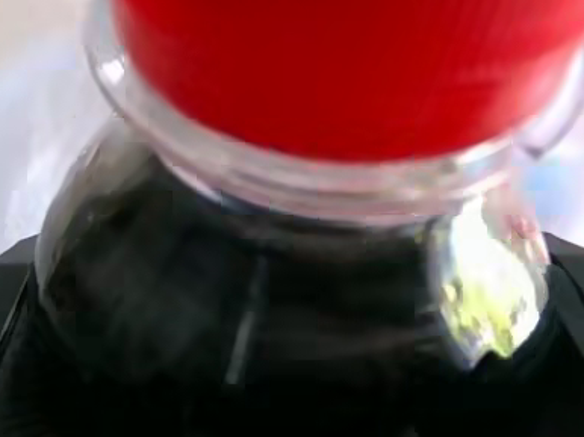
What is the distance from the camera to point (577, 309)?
73 mm

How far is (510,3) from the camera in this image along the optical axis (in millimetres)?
65

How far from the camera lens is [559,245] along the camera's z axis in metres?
0.084

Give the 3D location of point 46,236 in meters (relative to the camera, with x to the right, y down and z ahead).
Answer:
(-0.030, 0.002, 0.070)

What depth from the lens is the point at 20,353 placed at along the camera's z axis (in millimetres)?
63

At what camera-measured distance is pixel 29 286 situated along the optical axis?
0.213ft

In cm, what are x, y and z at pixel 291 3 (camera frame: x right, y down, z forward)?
(0.0, -1.9, 5.2)

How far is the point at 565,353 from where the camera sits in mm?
72

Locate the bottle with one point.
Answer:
(297, 357)

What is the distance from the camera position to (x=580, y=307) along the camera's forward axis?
0.073 meters

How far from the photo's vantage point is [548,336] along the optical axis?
7.2cm
